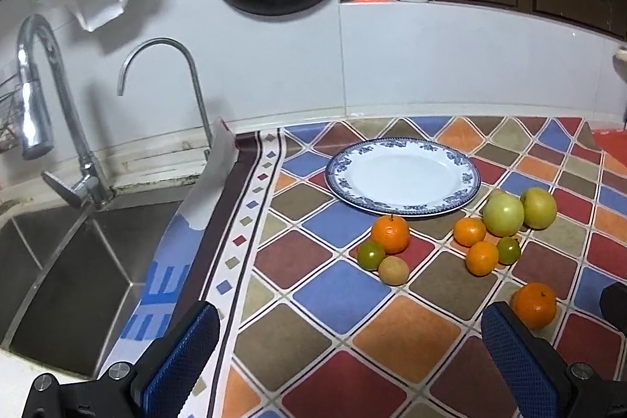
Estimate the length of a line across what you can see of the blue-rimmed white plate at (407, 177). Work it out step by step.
True size ~ 21.8 cm
Opposite edges: (326, 168), (479, 184)
Size in pixels = sqrt((479 - 326)**2 + (184 - 168)**2) = 154 px
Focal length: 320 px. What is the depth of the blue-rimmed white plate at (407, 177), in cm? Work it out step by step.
Depth = focal length * true size / size in pixels = 320 * 21.8 / 154 = 45.3 cm
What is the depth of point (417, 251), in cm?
33.2
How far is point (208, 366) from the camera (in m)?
0.227
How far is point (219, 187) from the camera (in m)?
0.460
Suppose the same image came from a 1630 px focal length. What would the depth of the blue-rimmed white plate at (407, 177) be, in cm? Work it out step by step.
Depth = focal length * true size / size in pixels = 1630 * 21.8 / 154 = 230.7 cm
